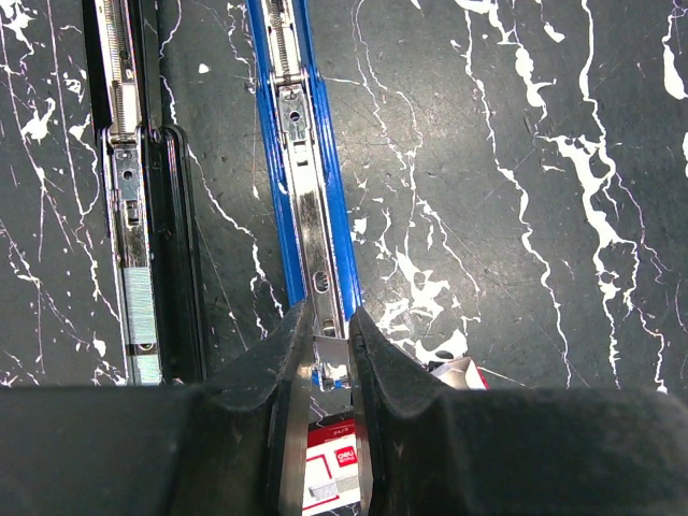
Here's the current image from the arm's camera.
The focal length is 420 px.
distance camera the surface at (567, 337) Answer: 22.5cm
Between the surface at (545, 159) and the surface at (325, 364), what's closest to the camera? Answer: The surface at (325, 364)
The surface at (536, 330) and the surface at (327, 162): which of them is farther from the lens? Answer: The surface at (536, 330)
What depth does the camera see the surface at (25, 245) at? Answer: 20.4cm
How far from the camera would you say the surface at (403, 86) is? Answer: 20.0cm
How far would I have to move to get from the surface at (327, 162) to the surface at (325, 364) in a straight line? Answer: 8.7cm
